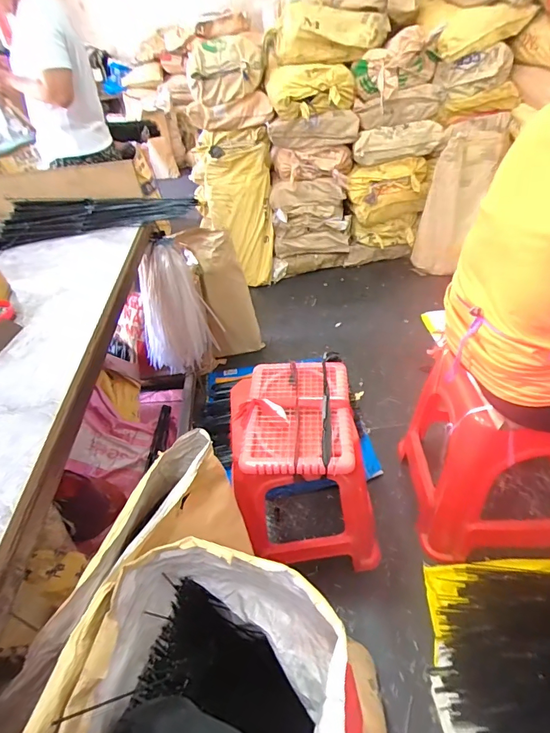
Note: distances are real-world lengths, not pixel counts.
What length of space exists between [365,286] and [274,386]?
1.310 metres

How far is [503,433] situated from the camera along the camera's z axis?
81.8 cm

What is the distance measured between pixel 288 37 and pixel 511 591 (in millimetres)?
2199

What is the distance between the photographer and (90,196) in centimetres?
106.6

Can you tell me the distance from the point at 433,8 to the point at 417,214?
0.838 metres

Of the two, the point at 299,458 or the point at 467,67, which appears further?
the point at 467,67

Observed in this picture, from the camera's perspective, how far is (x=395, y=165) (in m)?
1.951

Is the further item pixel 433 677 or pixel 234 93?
pixel 234 93

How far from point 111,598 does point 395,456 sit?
41.20 inches

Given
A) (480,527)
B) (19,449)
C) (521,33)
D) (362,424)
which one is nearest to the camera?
(19,449)

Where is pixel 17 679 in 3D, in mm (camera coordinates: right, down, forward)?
(-303, 369, 471)

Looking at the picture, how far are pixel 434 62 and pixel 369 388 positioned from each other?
142.4cm

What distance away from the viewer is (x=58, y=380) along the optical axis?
741 mm

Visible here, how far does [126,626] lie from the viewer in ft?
1.812

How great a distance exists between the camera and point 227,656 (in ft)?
2.320

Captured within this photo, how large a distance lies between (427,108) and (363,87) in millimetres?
310

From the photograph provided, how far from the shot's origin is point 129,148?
7.796 feet

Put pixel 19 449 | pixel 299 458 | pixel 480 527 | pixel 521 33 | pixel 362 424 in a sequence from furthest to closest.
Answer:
1. pixel 521 33
2. pixel 362 424
3. pixel 480 527
4. pixel 299 458
5. pixel 19 449

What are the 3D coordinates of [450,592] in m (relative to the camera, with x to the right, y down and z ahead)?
(0.442, 0.571, 1.008)

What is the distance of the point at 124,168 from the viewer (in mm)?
1097

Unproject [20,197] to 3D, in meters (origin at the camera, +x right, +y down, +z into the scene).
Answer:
(-0.687, -0.457, 1.078)

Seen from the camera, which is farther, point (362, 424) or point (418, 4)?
point (418, 4)

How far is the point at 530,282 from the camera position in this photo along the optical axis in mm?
628
